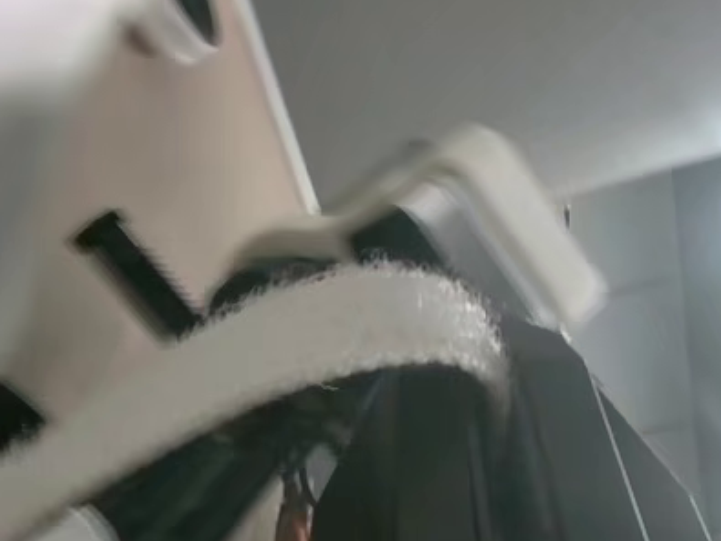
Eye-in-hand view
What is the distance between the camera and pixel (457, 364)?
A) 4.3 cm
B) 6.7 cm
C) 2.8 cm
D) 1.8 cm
B)
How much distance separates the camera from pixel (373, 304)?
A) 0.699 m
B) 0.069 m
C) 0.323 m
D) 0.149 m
B)
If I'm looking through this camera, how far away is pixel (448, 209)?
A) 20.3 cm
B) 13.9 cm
B)
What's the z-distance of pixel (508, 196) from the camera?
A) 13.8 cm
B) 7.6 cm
A)
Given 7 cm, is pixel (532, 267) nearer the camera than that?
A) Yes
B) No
B)
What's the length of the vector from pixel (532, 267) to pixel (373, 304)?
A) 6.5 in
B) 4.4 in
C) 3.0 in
C)
